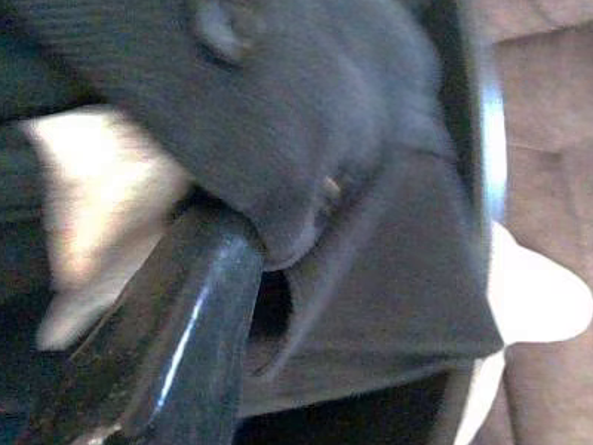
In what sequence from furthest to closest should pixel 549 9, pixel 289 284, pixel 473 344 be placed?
pixel 549 9 > pixel 473 344 > pixel 289 284

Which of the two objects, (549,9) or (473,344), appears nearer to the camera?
(473,344)

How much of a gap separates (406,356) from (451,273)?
26 millimetres

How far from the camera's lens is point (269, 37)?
0.260 ft

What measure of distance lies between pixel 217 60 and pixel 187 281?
28 mm

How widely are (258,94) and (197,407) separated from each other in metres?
0.04

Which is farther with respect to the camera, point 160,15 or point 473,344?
point 473,344

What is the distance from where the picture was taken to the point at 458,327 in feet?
0.51

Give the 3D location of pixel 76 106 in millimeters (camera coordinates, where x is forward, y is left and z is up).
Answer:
(81, 29, 15)

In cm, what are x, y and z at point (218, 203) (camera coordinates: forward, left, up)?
(8.4, 1.0, 0.2)

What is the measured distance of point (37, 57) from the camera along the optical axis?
7.8 cm

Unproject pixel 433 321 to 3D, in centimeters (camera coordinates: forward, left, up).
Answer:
(15.4, -3.6, -2.6)

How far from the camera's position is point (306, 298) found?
0.384 ft

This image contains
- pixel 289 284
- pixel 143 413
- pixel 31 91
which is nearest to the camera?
pixel 143 413

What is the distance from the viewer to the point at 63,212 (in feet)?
0.28

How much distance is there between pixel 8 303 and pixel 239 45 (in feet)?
0.18

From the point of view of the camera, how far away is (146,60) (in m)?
0.08

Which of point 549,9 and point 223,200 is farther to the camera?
point 549,9

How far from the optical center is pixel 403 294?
14.9 cm

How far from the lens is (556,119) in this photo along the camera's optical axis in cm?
74.9

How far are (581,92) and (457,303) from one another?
69.4 centimetres

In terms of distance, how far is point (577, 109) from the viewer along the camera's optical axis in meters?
0.74
